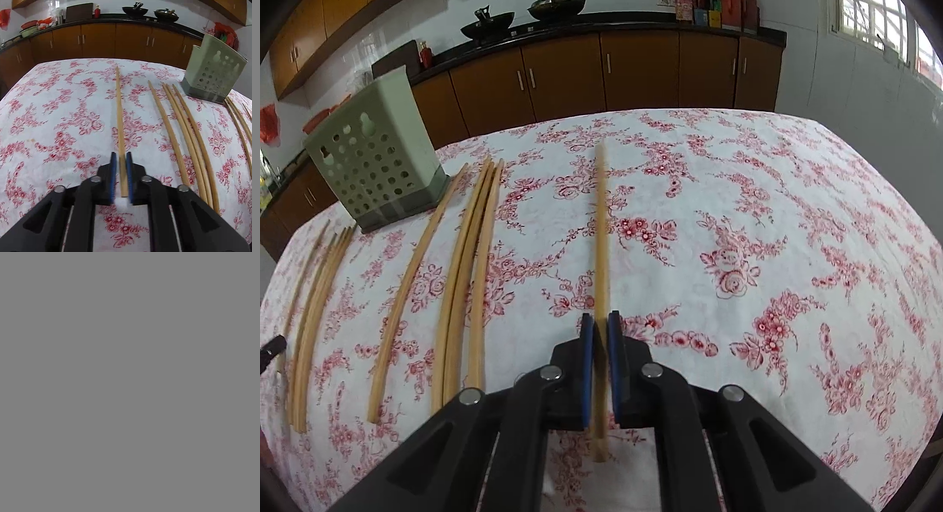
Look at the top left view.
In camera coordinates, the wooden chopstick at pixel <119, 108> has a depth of 0.18 meters.
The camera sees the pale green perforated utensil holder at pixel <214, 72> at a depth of 0.18 meters.
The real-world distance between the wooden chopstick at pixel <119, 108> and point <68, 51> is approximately 1.42 meters.
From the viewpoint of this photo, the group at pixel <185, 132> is 0.16 meters away.
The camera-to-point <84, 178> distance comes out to 0.11 meters.
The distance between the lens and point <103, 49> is 1.13 meters.
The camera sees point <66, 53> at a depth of 1.11 meters.
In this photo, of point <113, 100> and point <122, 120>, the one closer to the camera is point <122, 120>.
